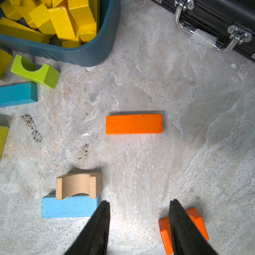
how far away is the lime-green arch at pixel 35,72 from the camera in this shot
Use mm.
236 millimetres

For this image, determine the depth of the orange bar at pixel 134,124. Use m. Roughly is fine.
0.23 metres

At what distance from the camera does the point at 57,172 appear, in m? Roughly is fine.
0.24 metres

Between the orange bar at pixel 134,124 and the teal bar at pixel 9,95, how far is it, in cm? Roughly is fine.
22 centimetres

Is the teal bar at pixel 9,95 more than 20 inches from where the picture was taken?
no

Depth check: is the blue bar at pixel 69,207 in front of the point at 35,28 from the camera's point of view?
yes

